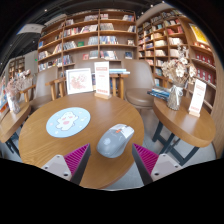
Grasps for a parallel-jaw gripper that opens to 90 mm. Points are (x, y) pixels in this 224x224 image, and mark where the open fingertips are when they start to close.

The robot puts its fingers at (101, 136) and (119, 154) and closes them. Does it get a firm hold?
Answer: Yes

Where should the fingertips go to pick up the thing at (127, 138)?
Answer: [[101, 135], [128, 147]]

